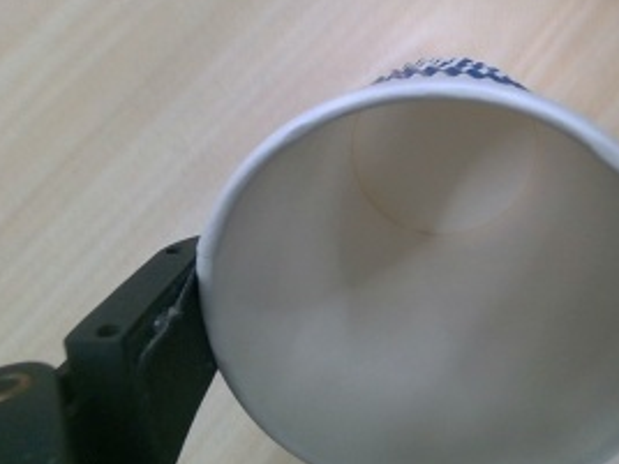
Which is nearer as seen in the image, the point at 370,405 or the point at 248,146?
the point at 370,405

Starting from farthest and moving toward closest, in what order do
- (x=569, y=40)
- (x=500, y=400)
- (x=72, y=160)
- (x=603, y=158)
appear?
(x=72, y=160), (x=569, y=40), (x=500, y=400), (x=603, y=158)

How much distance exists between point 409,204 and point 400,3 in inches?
3.53

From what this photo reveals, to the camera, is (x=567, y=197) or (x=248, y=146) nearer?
(x=567, y=197)

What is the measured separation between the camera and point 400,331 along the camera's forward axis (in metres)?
0.11

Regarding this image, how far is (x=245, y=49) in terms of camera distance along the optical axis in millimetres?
195

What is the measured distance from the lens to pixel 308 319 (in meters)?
0.10

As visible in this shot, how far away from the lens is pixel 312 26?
0.19 metres

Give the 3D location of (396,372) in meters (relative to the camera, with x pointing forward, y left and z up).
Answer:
(0.101, -0.018, -0.029)

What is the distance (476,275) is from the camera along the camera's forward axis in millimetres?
124

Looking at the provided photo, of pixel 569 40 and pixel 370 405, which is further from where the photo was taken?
pixel 569 40

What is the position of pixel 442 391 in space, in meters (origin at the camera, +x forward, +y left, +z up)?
(0.097, -0.026, -0.032)

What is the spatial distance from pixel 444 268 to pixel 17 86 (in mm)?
178

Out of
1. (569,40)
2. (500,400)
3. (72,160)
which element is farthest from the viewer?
(72,160)

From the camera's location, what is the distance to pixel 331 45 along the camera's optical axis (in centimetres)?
19.1

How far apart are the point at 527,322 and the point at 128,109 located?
164 millimetres

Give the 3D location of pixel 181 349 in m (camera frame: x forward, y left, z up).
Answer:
(0.079, 0.019, -0.018)

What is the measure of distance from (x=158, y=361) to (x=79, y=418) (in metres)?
0.01

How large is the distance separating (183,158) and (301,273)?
10.4cm

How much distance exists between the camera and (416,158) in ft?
0.46

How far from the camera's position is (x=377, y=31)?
189mm

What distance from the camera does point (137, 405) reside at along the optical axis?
2.68 inches
